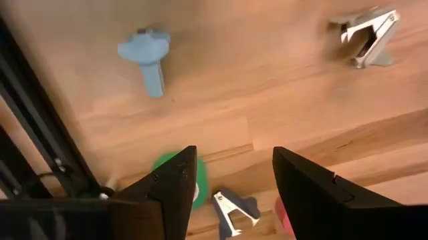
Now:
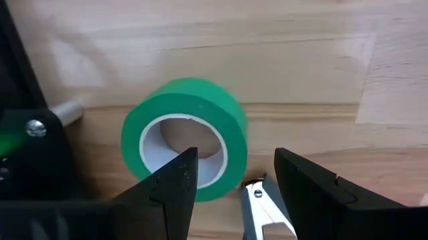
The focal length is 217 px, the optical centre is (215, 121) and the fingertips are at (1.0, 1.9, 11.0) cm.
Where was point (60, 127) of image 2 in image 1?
[113, 193]
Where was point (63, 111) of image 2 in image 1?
[111, 184]
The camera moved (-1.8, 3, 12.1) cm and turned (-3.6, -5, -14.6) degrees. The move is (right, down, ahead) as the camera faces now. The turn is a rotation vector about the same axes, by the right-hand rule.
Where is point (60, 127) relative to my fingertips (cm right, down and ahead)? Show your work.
In image 1: (113, 193)
Lens distortion: small
Without the rotation = (113, 193) rotated by (3.6, 5, 14.6) degrees = (124, 152)
Shift in x = 124 - 60 = 64 px
Pixels from centre = 124 - 215 = -91 px
Depth = (focal length * move right - pixels from centre * move ahead) / shift = (217 * (-1.8) - (-91) * 12.1) / 64 = (-390.6 - (-1101.1)) / 64 = 710.5 / 64 = 11.1 cm
Right of the camera = (x - centre x) * depth / focal length = (60 - 215) * 11.1 / 217 = -7.9 cm
Down from the camera = (y - centre y) * depth / focal length = (127 - 121) * 11.1 / 217 = 0.3 cm
From the fingertips = (right, down, depth) - fingertips = (-7.9, 0.3, 11.1) - (1.0, 1.9, 11.0) = (-8.9, -1.6, 0.1) cm
Would the fingertips close on that exact spot? no
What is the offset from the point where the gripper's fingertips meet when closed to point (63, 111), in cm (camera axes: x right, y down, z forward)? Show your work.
In image 1: (111, 184)
Lens distortion: small
Without the rotation = (111, 184) rotated by (3.6, 5, 14.6) degrees = (124, 143)
Shift in x = 124 - 63 = 61 px
Pixels from centre = 124 - 215 = -91 px
Depth = (focal length * move right - pixels from centre * move ahead) / shift = (217 * (-1.8) - (-91) * 12.1) / 61 = (-390.6 - (-1101.1)) / 61 = 710.5 / 61 = 11.6 cm
Right of the camera = (x - centre x) * depth / focal length = (63 - 215) * 11.6 / 217 = -8.1 cm
Down from the camera = (y - centre y) * depth / focal length = (111 - 121) * 11.6 / 217 = -0.5 cm
From the fingertips = (right, down, depth) - fingertips = (-8.1, -0.5, 11.6) - (1.0, 1.9, 11.0) = (-9.1, -2.4, 0.6) cm
Would the fingertips close on that exact spot? no
